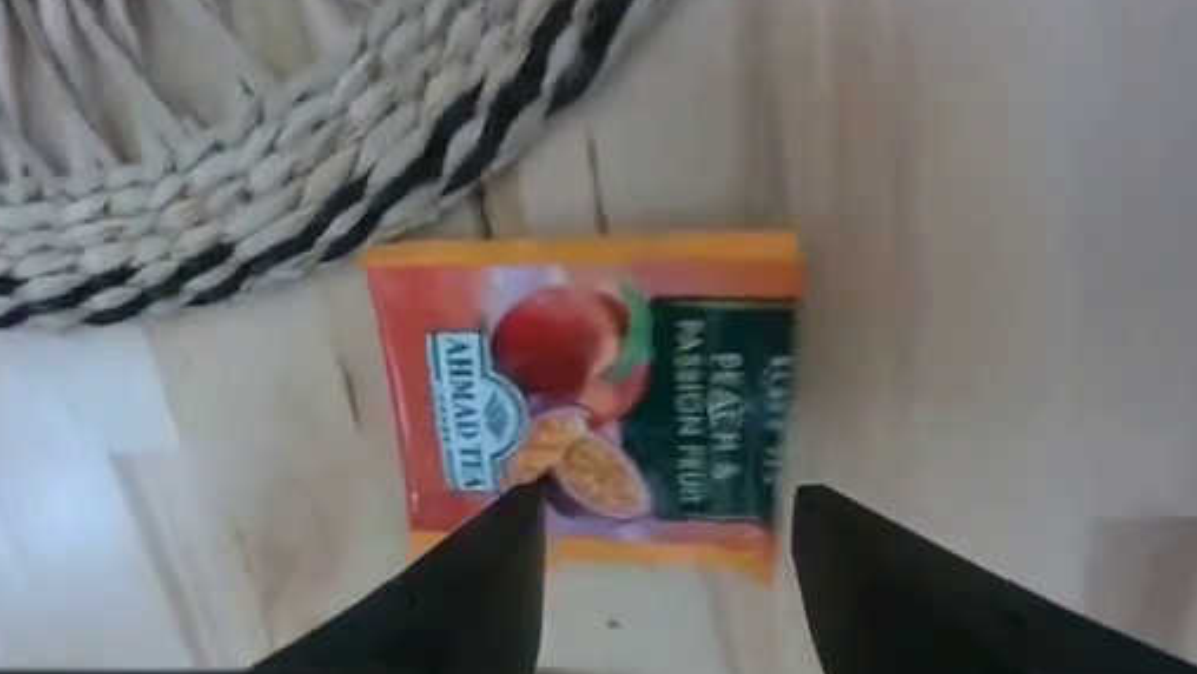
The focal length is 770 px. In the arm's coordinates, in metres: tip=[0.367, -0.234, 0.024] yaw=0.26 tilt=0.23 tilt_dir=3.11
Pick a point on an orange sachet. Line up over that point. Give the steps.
Orange sachet: at (594, 399)
Spot straight below the gripper: (683, 460)
Gap right in the image ~ -0.015 m
Gap up in the image ~ 0.009 m
Image right, in the arm's axes = (cos(yaw), sin(yaw)) = (cos(0.26), sin(0.26)) = (0.966, 0.257)
Image up, in the arm's axes = (-sin(yaw), cos(yaw)) = (-0.257, 0.966)
Move = gap right * image right + gap up * image up = -0.015 * (0.966, 0.257) + 0.009 * (-0.257, 0.966) = (-0.017, 0.005) m
Goal = tip + move = (0.367, -0.234) + (-0.017, 0.005) = (0.350, -0.229) m
Distance to move = sqrt((-0.017)**2 + 0.005**2) = 0.018 m
Already lined up (within 0.02 m)? 0.018 < 0.02, so yes
